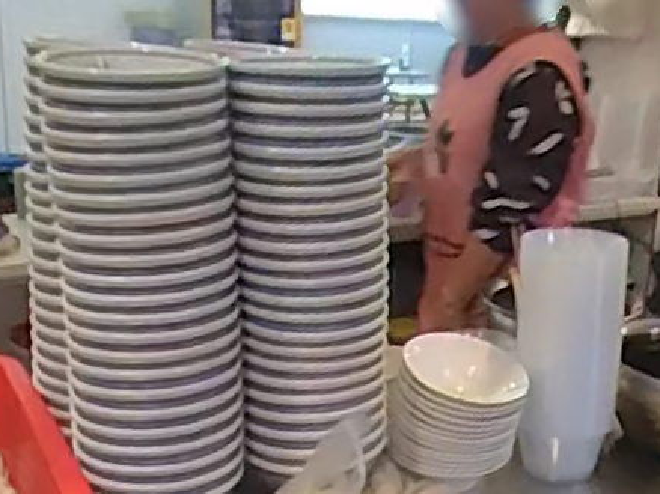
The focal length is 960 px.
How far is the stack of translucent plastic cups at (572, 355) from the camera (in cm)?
143.6
